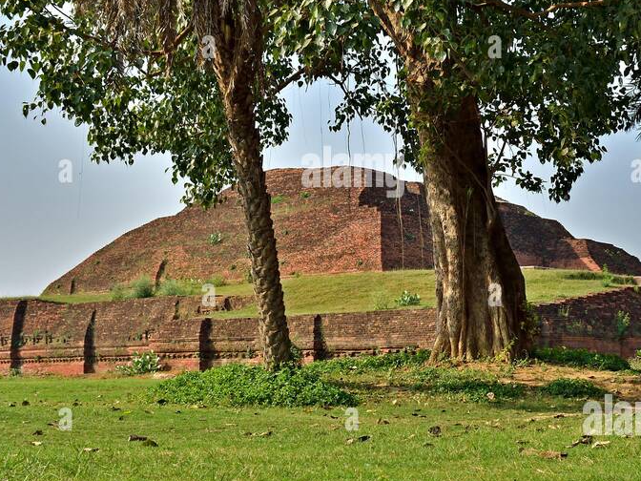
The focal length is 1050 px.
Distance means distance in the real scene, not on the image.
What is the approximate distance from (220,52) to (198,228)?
94.4 feet

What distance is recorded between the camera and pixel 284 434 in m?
8.82

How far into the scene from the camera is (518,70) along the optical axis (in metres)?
10.9

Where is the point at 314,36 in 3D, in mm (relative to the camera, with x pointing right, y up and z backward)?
(-58, 1940, -9941)

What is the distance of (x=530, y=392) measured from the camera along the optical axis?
1259cm

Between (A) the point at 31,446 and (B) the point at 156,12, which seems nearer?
(A) the point at 31,446

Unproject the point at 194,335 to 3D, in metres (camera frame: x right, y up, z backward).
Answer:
(-2.88, -2.17, -24.11)

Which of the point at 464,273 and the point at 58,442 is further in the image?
the point at 464,273

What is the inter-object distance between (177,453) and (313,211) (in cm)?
3173

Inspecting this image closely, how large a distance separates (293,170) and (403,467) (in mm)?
35778

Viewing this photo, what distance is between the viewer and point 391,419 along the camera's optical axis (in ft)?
33.8

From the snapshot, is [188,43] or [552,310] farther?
[552,310]

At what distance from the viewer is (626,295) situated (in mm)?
23518

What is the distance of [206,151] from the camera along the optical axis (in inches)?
655

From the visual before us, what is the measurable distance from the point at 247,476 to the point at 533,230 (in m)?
35.5

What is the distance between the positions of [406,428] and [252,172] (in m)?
5.33

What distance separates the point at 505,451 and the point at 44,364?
21.3m

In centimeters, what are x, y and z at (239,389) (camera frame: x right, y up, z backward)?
(-95, -177, -1252)

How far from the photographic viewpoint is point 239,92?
1361 centimetres

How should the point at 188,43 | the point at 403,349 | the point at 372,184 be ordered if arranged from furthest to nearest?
the point at 372,184 → the point at 403,349 → the point at 188,43

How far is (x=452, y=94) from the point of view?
40.8 ft

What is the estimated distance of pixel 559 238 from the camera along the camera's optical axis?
40582mm

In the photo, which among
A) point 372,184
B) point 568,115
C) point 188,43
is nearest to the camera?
point 568,115
